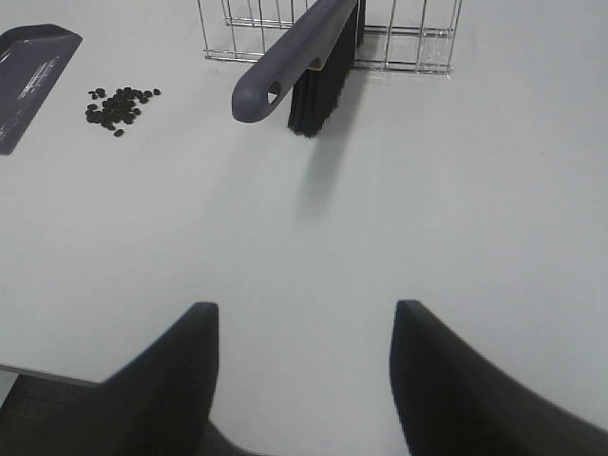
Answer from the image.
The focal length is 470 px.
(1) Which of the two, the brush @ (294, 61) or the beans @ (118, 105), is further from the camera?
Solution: the beans
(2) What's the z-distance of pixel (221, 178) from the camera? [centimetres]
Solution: 46.9 centimetres
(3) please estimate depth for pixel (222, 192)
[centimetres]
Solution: 45.7 centimetres
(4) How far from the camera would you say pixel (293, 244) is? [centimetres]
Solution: 41.7 centimetres
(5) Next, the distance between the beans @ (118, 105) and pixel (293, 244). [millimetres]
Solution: 280 millimetres
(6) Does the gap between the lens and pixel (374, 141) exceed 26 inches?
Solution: no
